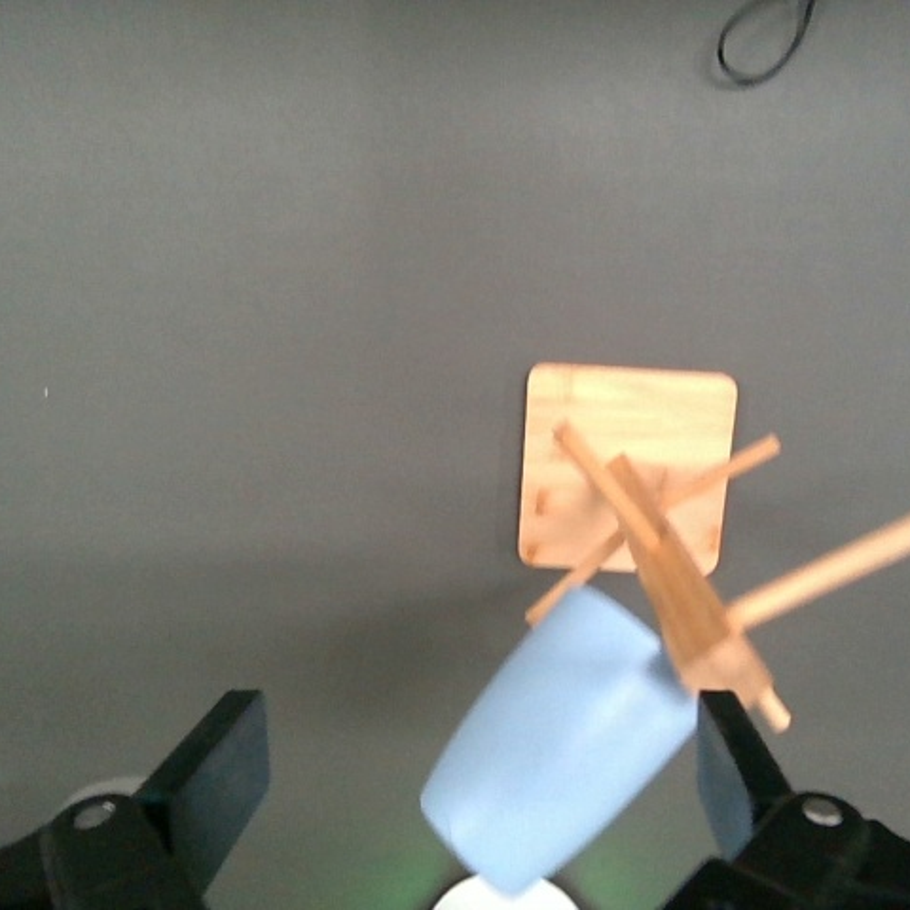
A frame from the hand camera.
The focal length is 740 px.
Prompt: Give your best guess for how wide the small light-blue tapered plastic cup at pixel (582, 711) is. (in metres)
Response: ~0.070 metres.

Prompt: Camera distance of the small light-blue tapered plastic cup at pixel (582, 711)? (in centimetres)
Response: ~27.0 centimetres.

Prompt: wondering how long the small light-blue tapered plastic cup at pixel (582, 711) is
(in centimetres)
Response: ~11.2 centimetres.

